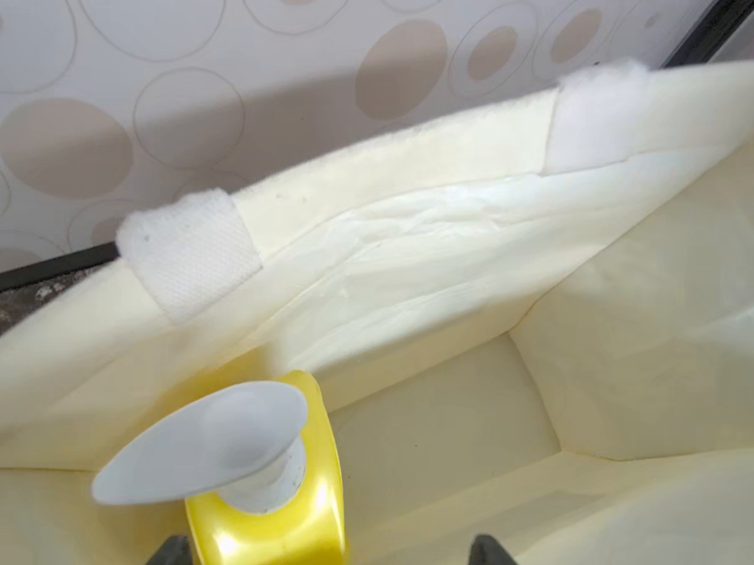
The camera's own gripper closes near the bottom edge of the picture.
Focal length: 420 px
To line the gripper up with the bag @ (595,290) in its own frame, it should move 7.3 inches right and 1.1 inches down.
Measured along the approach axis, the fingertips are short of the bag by 8.2 inches.
